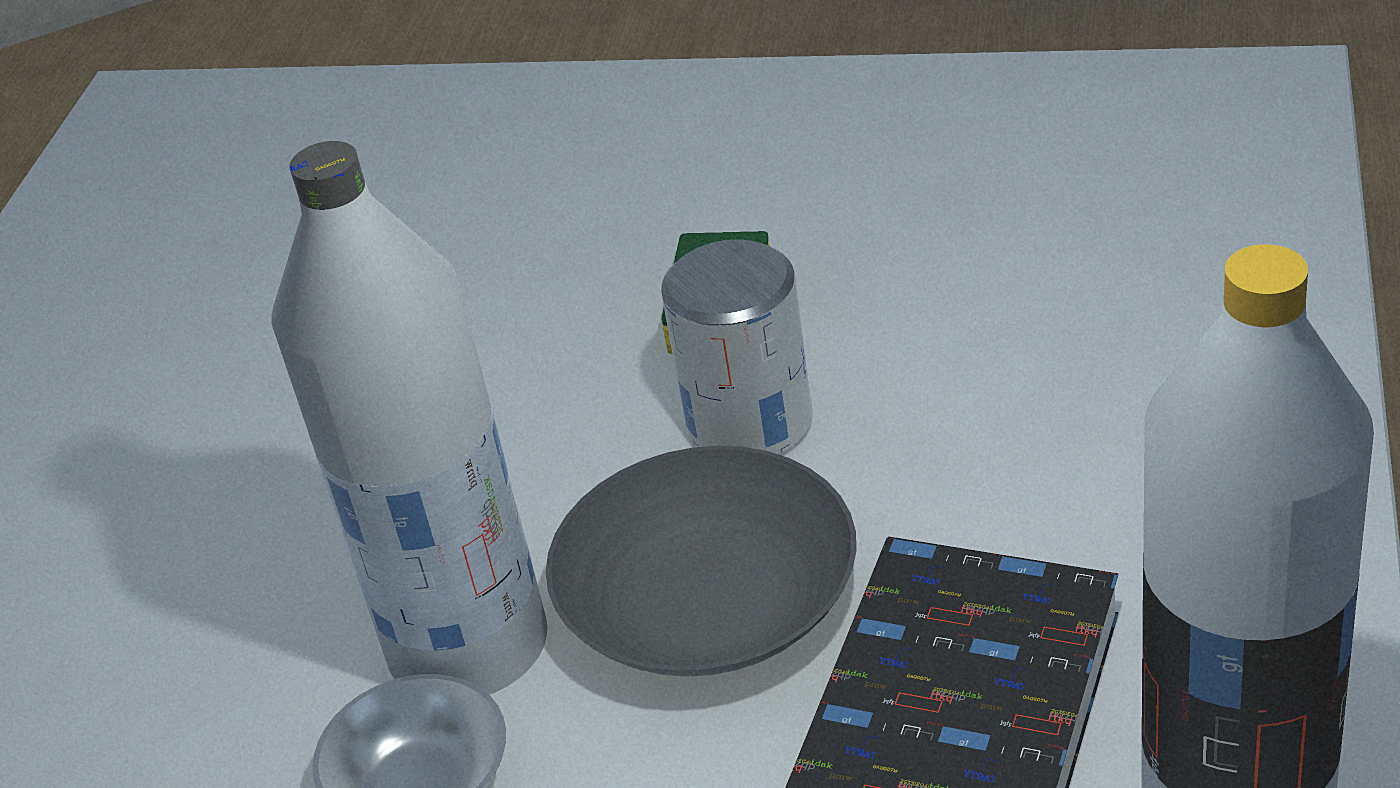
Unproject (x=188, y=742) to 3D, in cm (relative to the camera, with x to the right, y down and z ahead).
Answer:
(-26.6, 18.1, 109.3)

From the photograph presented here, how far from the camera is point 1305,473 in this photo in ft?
2.614

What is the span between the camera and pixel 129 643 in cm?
115.4

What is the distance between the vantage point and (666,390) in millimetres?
1257

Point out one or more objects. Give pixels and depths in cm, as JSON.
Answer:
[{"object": "bowl", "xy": [701, 560], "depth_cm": 113.9}, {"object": "can", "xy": [738, 346], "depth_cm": 113.8}]

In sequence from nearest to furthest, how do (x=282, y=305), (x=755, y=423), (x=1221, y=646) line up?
(x=1221, y=646), (x=282, y=305), (x=755, y=423)

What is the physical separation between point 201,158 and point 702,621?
624 millimetres

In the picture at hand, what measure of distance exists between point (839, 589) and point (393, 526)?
22.7 centimetres

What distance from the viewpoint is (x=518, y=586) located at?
1070 millimetres

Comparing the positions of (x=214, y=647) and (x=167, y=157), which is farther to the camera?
(x=167, y=157)

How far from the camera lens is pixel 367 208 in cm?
93.3

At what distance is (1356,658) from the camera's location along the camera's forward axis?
3.392ft

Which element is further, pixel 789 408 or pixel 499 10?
pixel 499 10

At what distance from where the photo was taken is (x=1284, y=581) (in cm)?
82.7

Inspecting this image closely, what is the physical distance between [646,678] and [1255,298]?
429 millimetres

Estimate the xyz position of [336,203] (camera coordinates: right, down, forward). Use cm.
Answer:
(-15.9, -8.3, 92.0)

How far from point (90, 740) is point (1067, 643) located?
0.509m

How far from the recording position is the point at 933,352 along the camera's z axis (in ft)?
4.105
